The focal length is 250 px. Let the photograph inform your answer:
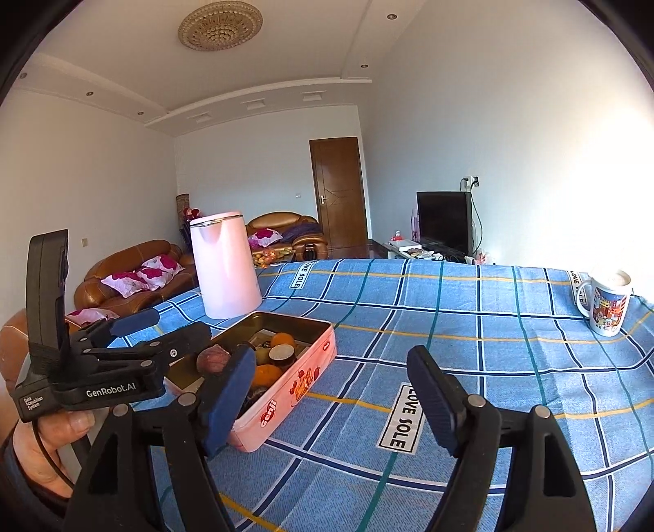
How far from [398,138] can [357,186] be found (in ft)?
5.91

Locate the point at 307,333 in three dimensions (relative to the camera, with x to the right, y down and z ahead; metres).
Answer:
(-0.033, 0.076, 0.363)

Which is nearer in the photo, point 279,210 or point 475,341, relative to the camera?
point 475,341

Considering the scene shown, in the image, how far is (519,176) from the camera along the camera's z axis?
103.8 cm

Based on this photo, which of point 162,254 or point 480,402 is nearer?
point 480,402

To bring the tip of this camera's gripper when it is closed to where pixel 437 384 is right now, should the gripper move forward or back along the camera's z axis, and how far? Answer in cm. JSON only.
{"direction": "back", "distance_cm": 4.5}

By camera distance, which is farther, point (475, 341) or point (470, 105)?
point (470, 105)

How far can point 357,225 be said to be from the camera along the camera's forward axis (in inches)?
180.15

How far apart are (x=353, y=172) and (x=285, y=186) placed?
1263 mm

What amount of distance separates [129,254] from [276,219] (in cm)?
232.8

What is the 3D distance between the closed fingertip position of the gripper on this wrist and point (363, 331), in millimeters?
269

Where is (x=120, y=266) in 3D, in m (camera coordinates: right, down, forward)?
(-2.289, -0.173, 2.034)

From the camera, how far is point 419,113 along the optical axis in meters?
1.94

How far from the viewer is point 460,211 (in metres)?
1.48

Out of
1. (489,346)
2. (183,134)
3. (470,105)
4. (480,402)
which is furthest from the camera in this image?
(183,134)

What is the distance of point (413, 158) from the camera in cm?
234.9

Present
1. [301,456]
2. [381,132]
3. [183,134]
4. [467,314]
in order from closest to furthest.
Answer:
1. [301,456]
2. [467,314]
3. [381,132]
4. [183,134]

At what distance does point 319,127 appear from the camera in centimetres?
391.2

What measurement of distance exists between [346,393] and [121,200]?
3773 mm

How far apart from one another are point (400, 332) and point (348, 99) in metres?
4.53

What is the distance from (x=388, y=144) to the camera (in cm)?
293.8

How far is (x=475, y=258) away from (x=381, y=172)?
96.48 inches

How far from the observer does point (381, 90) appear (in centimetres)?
263.3

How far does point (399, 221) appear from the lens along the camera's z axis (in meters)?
3.12

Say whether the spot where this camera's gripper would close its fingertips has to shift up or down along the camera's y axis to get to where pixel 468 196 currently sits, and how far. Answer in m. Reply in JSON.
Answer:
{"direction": "up", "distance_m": 0.586}

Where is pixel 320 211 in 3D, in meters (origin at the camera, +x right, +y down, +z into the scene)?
(-0.168, -1.267, 4.422)

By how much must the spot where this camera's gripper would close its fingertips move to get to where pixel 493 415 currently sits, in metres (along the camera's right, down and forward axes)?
(0.053, 0.008, -0.068)
